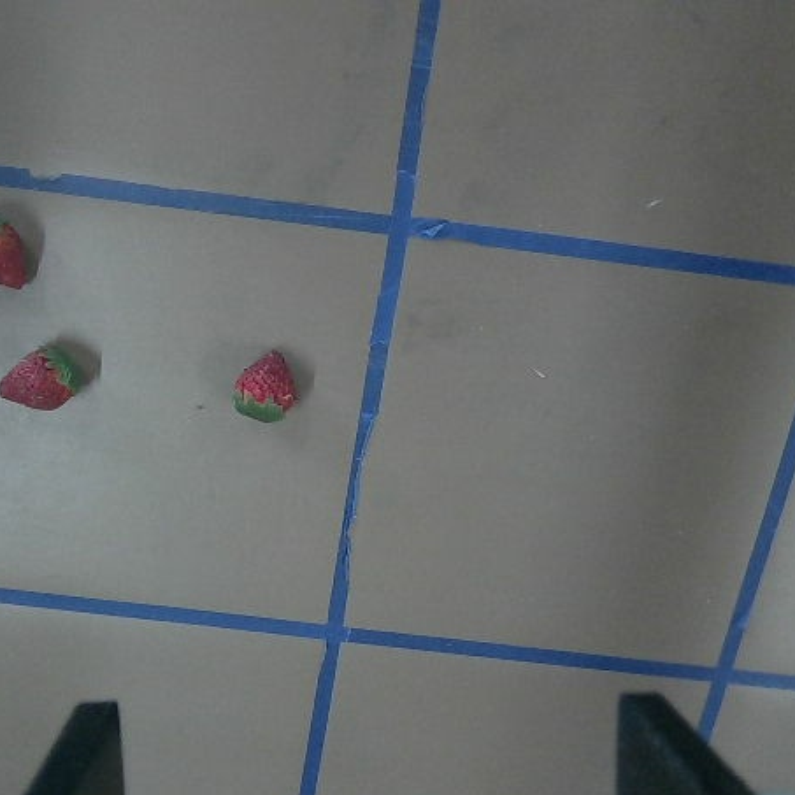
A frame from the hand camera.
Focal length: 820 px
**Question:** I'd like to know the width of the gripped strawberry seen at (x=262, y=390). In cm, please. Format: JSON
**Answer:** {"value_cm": 3.3}

